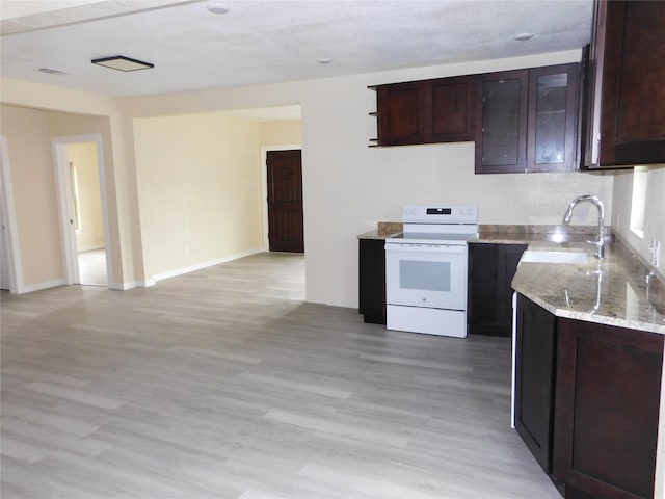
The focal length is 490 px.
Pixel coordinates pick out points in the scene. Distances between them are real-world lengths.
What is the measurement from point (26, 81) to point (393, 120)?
4035mm

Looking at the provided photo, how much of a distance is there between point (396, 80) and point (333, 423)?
11.5 feet

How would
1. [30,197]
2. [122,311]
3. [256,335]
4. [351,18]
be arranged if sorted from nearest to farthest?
1. [351,18]
2. [256,335]
3. [122,311]
4. [30,197]

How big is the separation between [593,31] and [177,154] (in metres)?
6.44

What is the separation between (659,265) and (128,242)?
6263 millimetres

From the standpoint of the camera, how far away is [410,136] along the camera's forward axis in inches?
184

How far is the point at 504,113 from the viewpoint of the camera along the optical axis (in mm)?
4266

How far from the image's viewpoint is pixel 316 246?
5719mm

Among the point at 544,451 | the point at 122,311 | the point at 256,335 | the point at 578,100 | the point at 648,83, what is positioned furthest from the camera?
the point at 122,311

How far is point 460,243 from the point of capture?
4.36 metres

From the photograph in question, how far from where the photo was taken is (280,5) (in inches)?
119

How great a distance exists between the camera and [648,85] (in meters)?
1.60

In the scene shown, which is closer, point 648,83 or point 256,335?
point 648,83

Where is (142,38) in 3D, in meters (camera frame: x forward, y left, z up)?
(3.73, 1.44, 1.60)

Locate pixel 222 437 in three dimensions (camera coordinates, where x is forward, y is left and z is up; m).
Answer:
(2.82, 0.63, -1.08)

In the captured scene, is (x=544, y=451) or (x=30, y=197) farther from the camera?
(x=30, y=197)

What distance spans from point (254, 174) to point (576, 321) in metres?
8.22

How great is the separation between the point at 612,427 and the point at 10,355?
4.61m

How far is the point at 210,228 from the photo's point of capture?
8406mm

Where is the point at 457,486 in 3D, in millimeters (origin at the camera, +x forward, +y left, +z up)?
(2328, -596, -1125)

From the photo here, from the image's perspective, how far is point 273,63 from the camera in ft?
15.1

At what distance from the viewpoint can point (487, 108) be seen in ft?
14.2
